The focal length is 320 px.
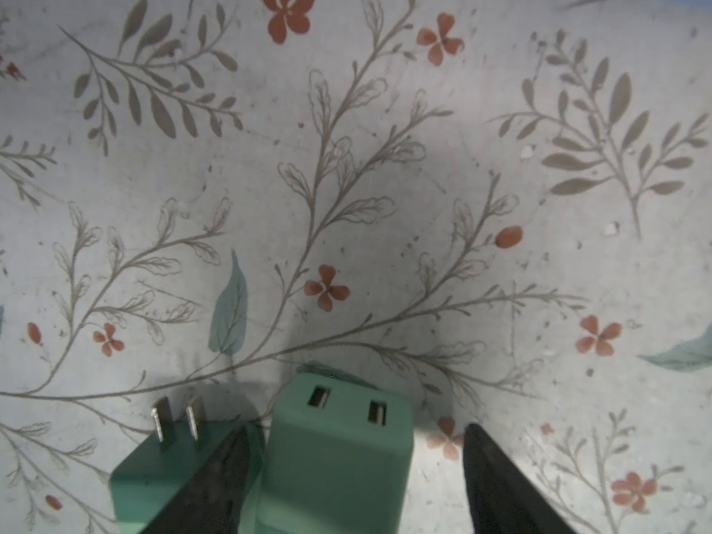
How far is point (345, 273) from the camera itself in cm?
10.4

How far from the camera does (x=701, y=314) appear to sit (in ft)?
0.30

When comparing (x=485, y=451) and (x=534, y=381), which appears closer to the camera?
(x=485, y=451)

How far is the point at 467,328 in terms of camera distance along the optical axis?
10.1cm

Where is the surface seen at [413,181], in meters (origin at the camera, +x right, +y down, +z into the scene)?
(0.017, -0.024, 0.096)

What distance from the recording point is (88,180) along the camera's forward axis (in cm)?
11.1

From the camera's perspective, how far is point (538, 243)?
0.308 feet

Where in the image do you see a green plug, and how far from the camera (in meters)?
(338, 463), 0.084 meters

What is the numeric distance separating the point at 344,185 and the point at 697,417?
4.89 inches

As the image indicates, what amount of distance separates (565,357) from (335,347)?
0.236 feet

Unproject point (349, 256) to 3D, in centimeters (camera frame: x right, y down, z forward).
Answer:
(-0.2, -0.3, 10.3)

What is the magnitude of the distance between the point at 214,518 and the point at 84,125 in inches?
4.78

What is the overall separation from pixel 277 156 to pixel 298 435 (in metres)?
0.08

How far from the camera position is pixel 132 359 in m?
0.12

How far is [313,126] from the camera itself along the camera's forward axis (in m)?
0.10

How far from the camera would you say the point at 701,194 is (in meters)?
0.09
